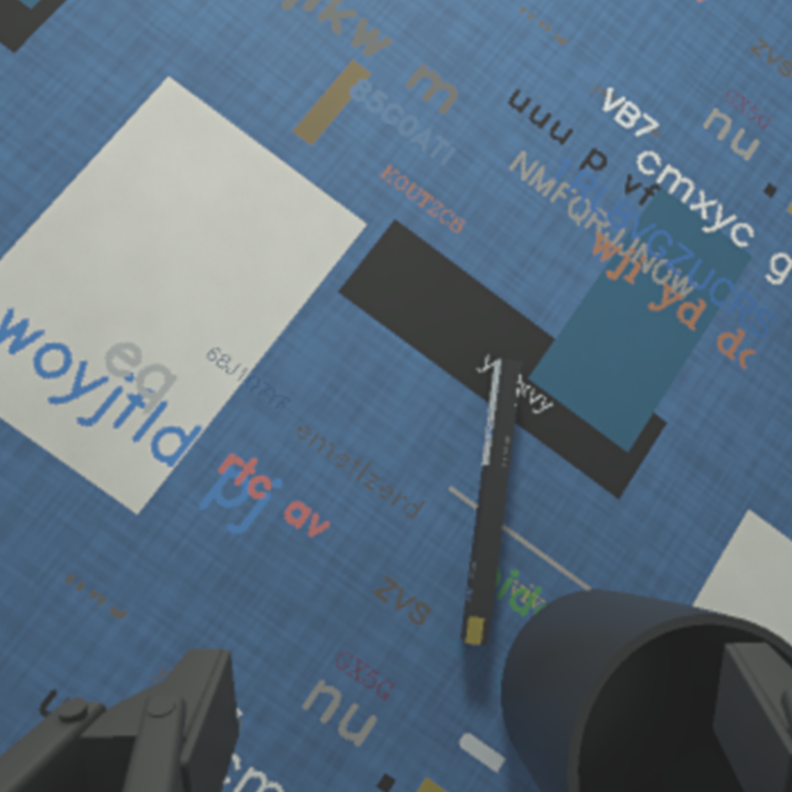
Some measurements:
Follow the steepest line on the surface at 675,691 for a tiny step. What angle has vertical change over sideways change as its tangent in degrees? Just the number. 0
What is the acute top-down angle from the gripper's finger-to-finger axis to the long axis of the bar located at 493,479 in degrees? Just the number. 82
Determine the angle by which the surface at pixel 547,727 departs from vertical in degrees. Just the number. 2
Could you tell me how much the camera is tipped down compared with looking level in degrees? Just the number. 80
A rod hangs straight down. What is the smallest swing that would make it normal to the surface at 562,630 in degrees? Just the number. 88
